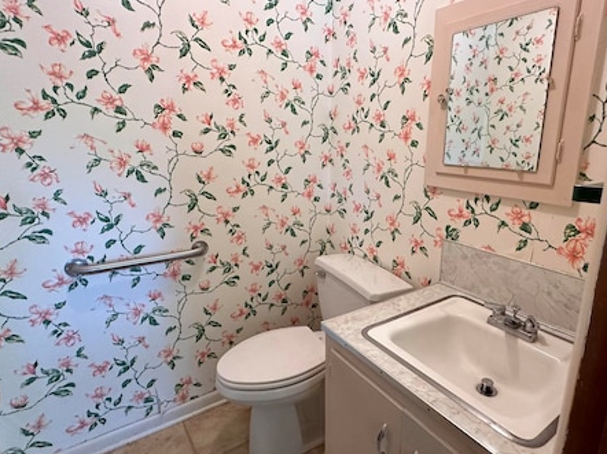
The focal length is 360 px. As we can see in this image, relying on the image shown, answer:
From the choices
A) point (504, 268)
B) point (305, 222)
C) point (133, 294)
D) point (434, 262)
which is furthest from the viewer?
point (305, 222)

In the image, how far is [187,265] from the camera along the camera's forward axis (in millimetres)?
1648

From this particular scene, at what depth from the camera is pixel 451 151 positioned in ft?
3.89

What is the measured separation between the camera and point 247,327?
1.85 m

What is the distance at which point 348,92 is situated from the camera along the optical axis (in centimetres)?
166

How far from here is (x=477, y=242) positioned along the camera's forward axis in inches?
45.6

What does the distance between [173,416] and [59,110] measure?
1387mm

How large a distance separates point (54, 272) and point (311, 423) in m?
1.18

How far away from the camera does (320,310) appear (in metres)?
1.89

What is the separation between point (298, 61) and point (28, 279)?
137cm

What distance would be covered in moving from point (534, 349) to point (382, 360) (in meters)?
0.42

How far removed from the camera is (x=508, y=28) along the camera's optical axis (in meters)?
0.97

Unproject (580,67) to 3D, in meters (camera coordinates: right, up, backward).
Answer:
(0.72, 0.41, -0.83)

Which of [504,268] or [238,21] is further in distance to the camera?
[238,21]

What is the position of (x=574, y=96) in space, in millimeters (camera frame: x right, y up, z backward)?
(715, 343, -847)

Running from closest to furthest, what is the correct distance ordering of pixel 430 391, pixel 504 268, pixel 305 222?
1. pixel 430 391
2. pixel 504 268
3. pixel 305 222

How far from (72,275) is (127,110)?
0.64m

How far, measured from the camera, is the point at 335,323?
107 centimetres

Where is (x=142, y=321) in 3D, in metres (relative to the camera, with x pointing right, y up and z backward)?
(-0.66, -0.40, -1.61)

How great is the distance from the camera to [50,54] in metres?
1.28

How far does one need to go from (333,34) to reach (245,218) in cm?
98

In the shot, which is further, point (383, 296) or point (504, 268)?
point (383, 296)

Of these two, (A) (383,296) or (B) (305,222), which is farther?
(B) (305,222)
